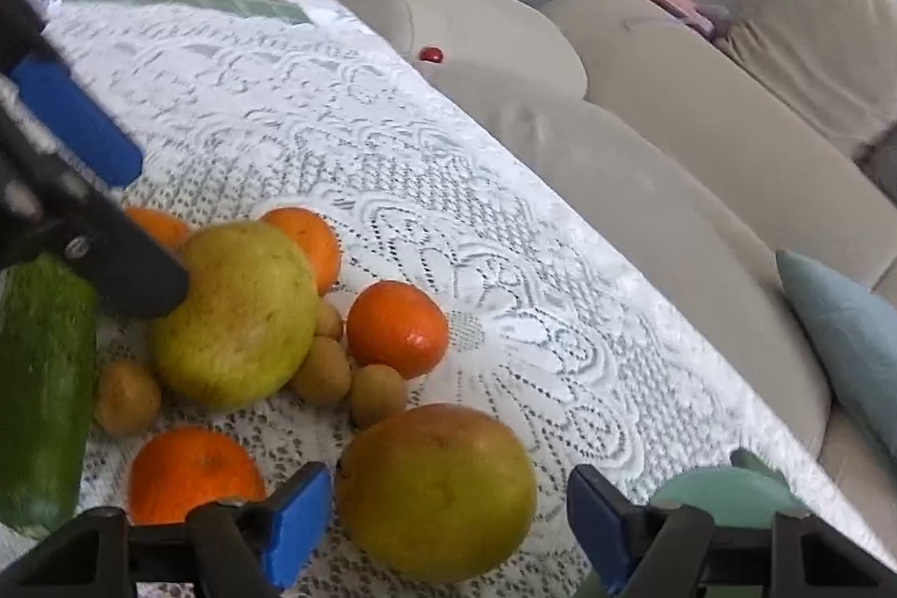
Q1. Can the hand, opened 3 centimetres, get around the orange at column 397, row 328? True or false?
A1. False

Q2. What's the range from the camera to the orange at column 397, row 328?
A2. 24.9 centimetres

